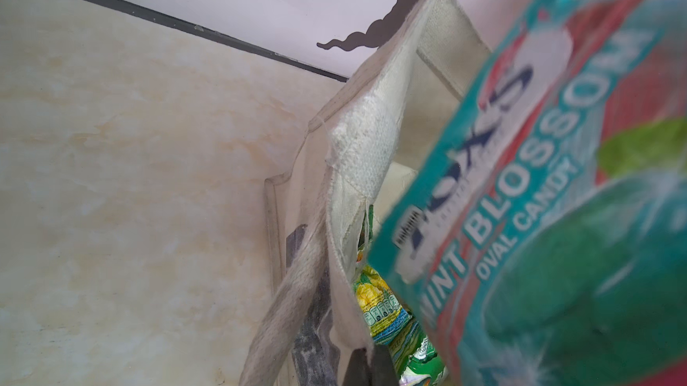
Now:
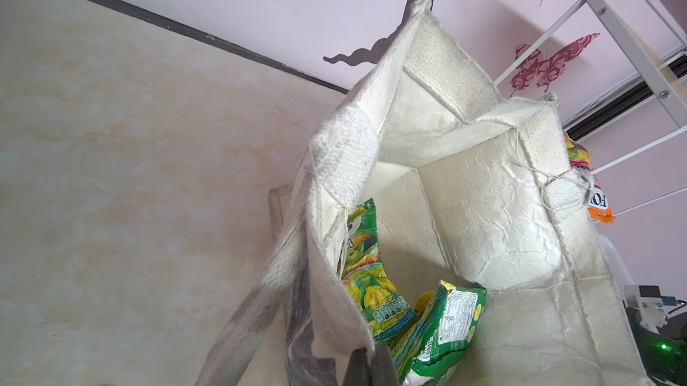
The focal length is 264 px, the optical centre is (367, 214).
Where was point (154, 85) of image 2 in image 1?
[142, 81]
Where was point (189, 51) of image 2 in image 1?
[177, 43]
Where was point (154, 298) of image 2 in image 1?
[151, 299]
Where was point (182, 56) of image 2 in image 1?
[169, 49]
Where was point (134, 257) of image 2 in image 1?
[129, 259]
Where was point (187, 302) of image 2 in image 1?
[185, 302]
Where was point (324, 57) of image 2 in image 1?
[318, 44]
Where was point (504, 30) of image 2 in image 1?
[506, 3]
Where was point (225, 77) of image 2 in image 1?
[215, 69]
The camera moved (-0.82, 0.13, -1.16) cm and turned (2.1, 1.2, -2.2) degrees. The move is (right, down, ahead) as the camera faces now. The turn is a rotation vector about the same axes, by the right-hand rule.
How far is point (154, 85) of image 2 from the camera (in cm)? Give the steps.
In image 1: (142, 81)
Lens distortion: small, but non-square pixels can throw off triangulation
Depth: about 36.0 cm
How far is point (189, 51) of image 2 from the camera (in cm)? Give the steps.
In image 1: (177, 43)
Lens distortion: small, but non-square pixels can throw off triangulation
Depth: about 40.7 cm
